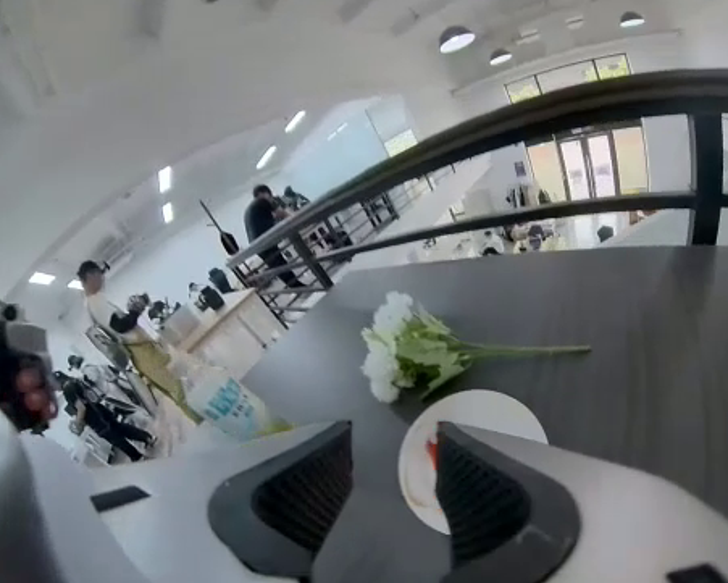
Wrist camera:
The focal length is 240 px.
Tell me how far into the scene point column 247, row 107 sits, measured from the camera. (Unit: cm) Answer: 238.0cm
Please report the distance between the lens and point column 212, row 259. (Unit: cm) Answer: 614.8cm
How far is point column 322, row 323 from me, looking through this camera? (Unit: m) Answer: 0.635m
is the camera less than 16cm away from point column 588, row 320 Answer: no
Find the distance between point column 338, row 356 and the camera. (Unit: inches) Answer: 18.8in
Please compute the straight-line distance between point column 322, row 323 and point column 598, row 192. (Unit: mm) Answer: 7148mm
